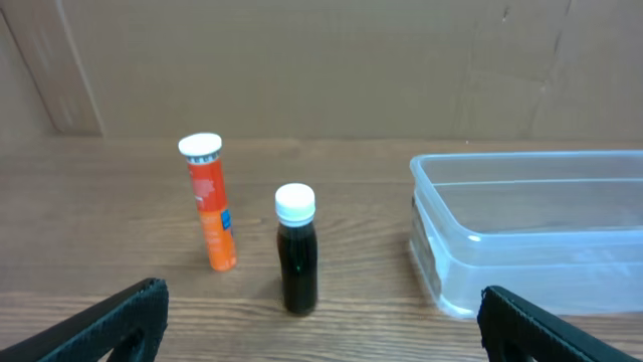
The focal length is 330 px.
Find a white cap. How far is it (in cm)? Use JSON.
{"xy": [295, 194], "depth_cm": 24.5}
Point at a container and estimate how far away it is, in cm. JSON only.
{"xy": [527, 216], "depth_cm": 37.6}
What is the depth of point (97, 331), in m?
0.067
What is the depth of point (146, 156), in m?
0.553
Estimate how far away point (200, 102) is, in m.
0.593
